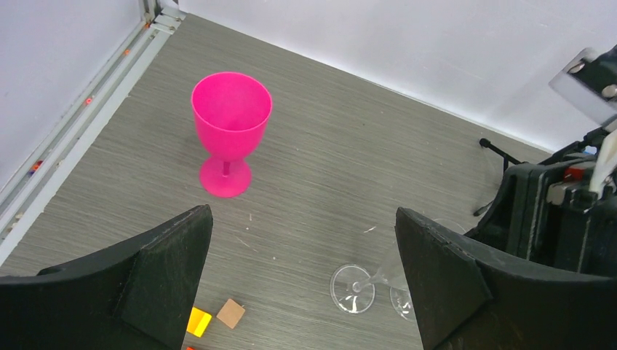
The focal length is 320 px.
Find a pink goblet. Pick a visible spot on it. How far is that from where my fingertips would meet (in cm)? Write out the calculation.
Where the fingertips would meet: at (301, 214), depth ≈ 14.9 cm
Pink goblet: at (231, 117), depth ≈ 39.7 cm
Ahead = object depth - fingertip depth = 39.7 - 14.9 = 24.8 cm
Right of the fingertips ≈ -9.4 cm
Down from the fingertips ≈ -9.2 cm
Distance = √(ahead² + right² + down²) = √(24.8² + (-9.4)² + (-9.2)²) = 28.1 cm
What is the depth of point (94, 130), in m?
0.451
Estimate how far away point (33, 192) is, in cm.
41.4
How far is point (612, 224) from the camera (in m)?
0.149
